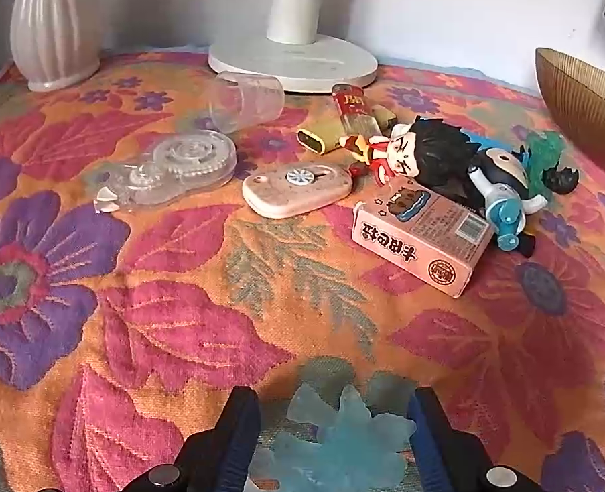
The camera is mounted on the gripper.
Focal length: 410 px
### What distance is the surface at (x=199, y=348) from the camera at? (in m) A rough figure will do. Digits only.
0.14

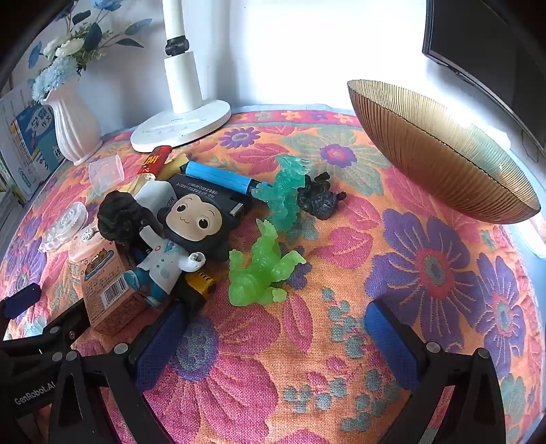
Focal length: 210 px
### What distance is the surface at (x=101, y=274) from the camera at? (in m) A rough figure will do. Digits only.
0.10

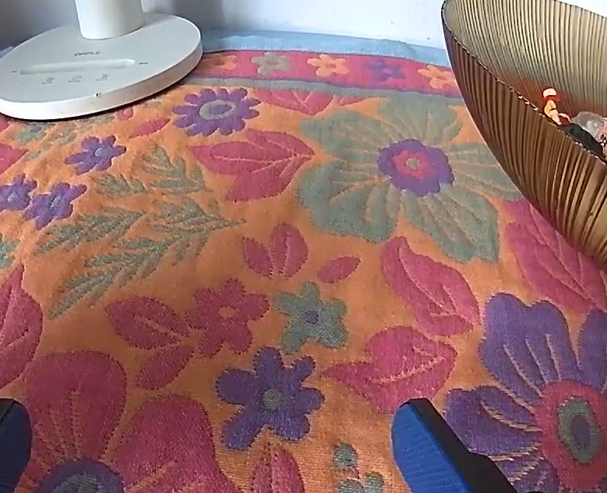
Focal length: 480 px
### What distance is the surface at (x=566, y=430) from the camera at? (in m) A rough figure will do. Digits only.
0.14

